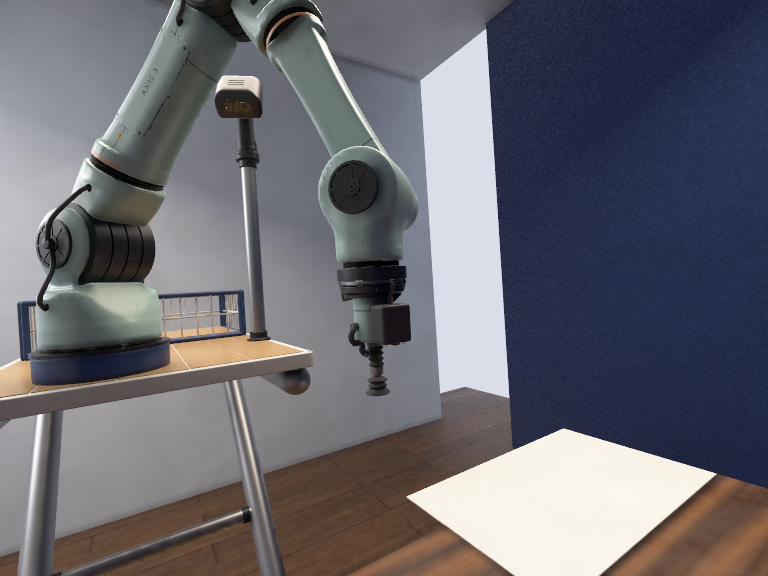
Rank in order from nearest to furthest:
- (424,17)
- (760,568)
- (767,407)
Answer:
(760,568), (767,407), (424,17)

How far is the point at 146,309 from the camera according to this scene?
1.914ft

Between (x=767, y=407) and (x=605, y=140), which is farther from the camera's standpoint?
(x=605, y=140)

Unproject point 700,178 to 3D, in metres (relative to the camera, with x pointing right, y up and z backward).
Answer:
(1.286, 0.445, -1.552)

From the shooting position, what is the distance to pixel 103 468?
1.878 m

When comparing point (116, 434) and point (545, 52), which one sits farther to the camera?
point (545, 52)

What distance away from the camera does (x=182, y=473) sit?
6.761ft

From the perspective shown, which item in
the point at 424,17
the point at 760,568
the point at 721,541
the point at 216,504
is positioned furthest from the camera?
the point at 424,17

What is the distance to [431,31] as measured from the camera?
2466mm

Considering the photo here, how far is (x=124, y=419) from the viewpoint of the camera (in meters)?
1.930

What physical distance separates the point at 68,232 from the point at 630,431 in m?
2.211

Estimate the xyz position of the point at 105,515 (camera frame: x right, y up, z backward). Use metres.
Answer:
(-1.368, -1.117, -1.876)

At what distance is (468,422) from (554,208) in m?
1.703

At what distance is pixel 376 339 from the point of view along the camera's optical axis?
352 mm

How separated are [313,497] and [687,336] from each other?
1914mm

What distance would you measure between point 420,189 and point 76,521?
283.9 centimetres

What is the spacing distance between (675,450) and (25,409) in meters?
2.176

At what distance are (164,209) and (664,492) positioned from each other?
230.1 cm

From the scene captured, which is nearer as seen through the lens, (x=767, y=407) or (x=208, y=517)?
(x=767, y=407)

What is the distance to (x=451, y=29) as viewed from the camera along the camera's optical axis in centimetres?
245.8

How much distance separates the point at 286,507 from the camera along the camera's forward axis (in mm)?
1916

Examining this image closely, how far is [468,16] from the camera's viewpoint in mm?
2348

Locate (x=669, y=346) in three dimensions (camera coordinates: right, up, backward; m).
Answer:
(1.252, -0.257, -1.675)
